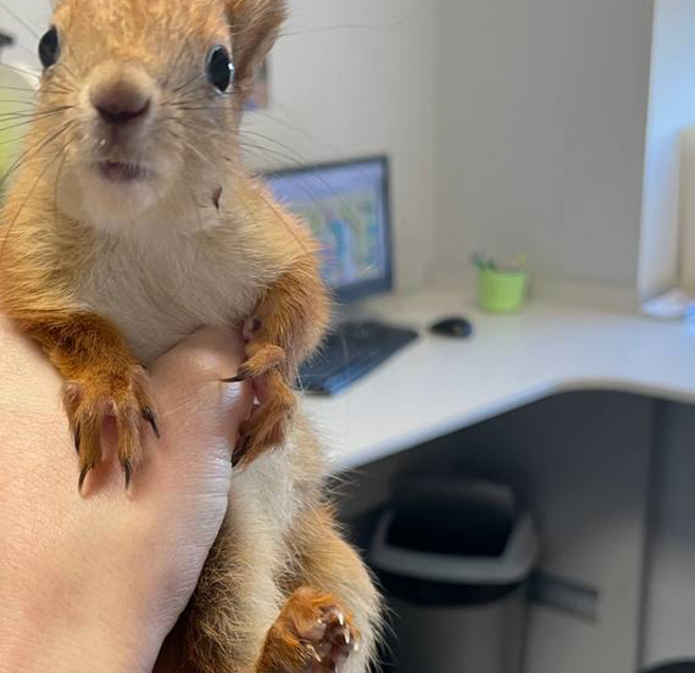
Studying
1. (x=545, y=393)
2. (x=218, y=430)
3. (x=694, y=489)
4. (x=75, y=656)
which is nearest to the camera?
(x=75, y=656)

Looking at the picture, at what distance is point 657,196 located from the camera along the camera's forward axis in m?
2.70

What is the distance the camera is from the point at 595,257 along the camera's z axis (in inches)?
110

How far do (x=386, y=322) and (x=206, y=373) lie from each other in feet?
5.96

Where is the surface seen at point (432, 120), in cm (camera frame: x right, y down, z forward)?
(23, -59, 305)

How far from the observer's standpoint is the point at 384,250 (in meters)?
2.77

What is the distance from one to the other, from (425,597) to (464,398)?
798mm

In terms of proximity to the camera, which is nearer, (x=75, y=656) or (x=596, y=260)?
(x=75, y=656)

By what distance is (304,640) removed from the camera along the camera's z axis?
2.50 feet

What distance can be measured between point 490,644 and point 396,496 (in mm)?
431

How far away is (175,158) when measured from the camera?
0.82 m

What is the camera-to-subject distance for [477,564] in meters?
2.59

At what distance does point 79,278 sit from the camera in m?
0.91

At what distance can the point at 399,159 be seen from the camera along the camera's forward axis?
9.79ft

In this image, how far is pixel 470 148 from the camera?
2988 millimetres

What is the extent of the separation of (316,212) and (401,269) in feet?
1.83

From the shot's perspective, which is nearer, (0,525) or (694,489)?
(0,525)

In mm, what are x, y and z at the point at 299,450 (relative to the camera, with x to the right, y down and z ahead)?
(-47, 111, 1059)

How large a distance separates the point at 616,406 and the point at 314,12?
46.7 inches

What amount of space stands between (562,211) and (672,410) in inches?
22.9

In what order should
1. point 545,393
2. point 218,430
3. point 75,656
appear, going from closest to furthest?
point 75,656, point 218,430, point 545,393

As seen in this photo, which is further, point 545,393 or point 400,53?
point 400,53

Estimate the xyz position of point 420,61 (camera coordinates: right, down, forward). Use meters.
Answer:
(0.19, -0.73, 2.98)
